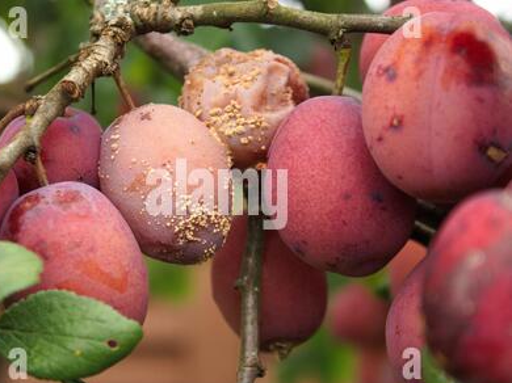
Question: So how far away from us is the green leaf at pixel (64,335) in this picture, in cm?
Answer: 38.1 cm

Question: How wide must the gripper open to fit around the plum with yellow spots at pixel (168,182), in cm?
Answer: 3.4 cm

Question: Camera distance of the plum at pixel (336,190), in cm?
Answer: 42.5 cm

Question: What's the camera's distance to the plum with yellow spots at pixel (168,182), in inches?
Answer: 16.5 in

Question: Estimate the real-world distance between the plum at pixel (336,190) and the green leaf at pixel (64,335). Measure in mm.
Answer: 91 mm

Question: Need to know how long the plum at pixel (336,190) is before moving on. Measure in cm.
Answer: 5.1 cm

